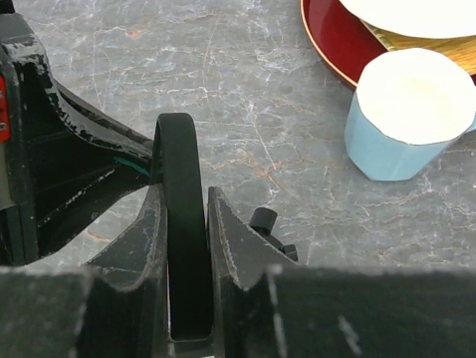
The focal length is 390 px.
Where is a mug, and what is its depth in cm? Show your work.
Pixel: (416, 101)
Edge pixels: (347, 150), (463, 69)
Apparent size = √((463 − 347)² + (150 − 69)²) = 141 px
Actual size ≈ 10.8 cm
Distance = focal length × actual size ÷ apparent size = 390 × 10.8 ÷ 141 = 29.9 cm
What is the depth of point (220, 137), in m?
0.42
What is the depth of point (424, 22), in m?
0.37
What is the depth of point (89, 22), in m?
0.54
